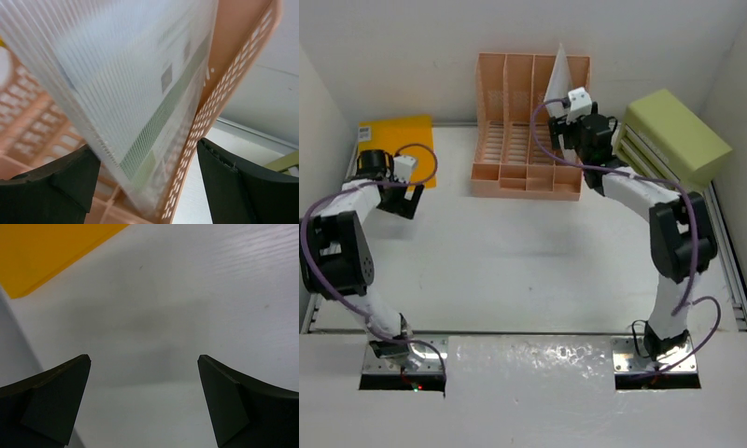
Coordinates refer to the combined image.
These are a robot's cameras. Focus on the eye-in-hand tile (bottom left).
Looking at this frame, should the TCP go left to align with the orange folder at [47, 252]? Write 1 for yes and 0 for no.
1
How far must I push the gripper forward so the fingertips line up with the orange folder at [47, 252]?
4.4 in
